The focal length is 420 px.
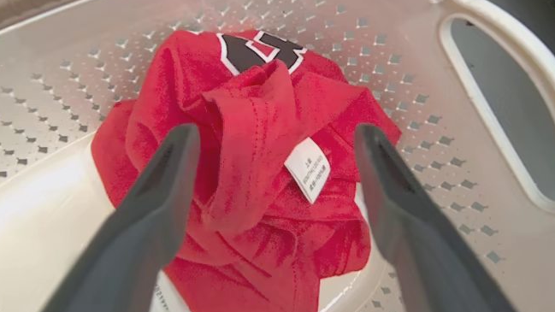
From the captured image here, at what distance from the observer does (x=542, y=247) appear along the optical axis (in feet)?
0.606

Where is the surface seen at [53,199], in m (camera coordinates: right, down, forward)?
(-0.135, 0.026, 0.259)

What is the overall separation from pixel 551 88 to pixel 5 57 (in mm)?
203

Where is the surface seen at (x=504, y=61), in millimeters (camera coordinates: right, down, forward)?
(194, -81, 341)

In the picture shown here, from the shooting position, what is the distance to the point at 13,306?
0.251 m

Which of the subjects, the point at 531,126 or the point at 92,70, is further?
the point at 531,126

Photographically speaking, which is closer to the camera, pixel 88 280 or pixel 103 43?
pixel 88 280

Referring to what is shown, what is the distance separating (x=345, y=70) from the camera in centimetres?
24.1

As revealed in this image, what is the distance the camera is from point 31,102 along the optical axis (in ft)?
0.622

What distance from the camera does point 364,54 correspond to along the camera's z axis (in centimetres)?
22.2

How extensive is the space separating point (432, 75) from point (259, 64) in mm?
84

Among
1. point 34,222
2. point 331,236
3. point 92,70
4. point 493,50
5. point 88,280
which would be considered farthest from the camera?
point 493,50

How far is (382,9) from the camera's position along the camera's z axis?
0.627 ft

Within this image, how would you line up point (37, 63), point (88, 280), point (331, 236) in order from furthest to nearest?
1. point (331, 236)
2. point (37, 63)
3. point (88, 280)

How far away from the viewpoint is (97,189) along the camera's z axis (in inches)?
10.36

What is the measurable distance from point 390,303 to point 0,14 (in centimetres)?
24.7

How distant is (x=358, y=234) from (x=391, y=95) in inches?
3.05

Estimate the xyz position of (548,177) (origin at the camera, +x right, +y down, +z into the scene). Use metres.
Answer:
(0.225, 0.018, 0.340)

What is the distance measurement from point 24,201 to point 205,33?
15.5 cm

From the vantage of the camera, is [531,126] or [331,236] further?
[531,126]

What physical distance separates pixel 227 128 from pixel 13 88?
0.312ft

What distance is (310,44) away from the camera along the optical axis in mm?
237

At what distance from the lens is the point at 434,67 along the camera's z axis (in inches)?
7.60
